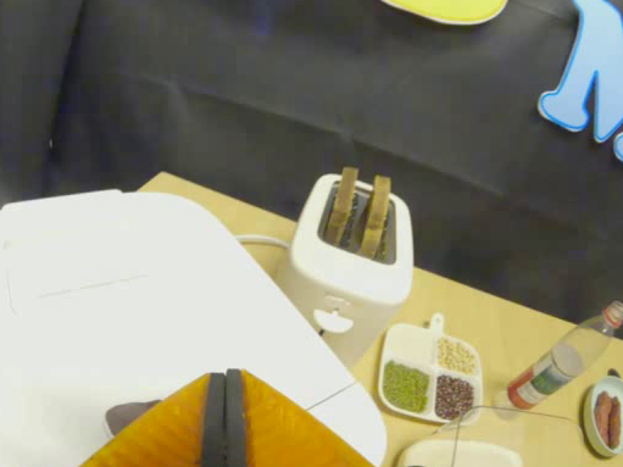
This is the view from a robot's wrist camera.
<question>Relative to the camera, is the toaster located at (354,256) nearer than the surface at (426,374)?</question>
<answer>yes</answer>
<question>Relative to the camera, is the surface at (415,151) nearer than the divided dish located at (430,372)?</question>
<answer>no</answer>
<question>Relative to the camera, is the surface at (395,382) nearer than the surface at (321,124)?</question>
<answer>yes</answer>
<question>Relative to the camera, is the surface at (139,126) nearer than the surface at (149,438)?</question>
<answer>no</answer>
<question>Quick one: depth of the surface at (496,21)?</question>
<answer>54.1cm</answer>
